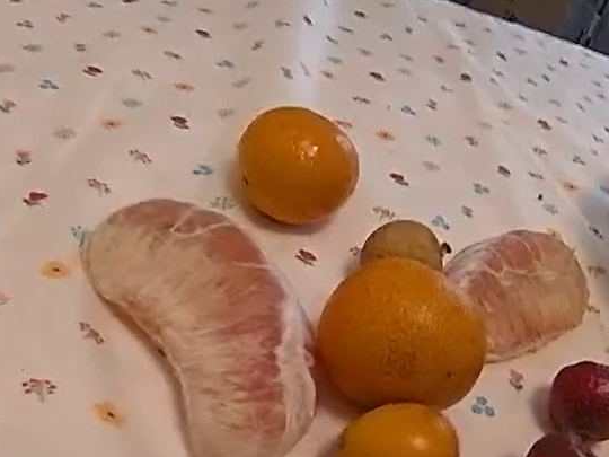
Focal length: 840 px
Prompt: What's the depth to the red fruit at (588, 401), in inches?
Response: 8.7 inches, roughly.

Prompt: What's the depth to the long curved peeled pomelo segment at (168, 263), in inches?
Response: 8.6 inches, roughly.

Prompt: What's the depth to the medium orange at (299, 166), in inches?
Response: 9.9 inches, roughly.

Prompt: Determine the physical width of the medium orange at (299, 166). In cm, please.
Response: About 3.8 centimetres across.

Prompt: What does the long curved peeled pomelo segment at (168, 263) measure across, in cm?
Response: Something like 3.5 centimetres.

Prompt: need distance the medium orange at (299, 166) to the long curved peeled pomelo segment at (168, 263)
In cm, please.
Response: Estimated: 5.9 centimetres.

